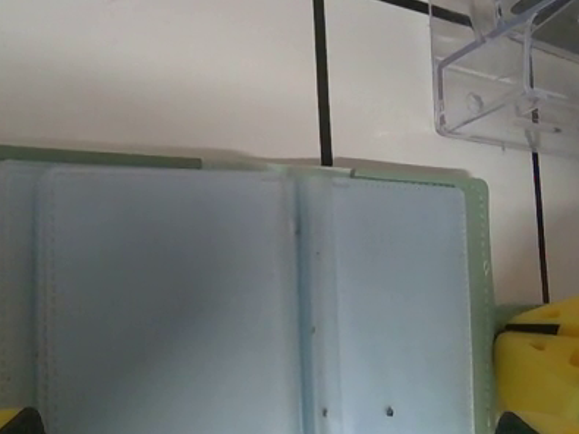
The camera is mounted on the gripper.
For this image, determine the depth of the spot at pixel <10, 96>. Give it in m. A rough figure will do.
0.11 meters
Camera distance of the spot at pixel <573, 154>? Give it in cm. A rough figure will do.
23 centimeters
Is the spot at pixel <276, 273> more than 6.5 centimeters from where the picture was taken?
yes
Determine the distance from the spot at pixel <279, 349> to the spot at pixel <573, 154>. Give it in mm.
163 millimeters
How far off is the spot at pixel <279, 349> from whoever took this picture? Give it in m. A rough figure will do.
0.13 meters
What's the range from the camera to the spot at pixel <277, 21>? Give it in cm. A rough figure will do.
15 centimeters
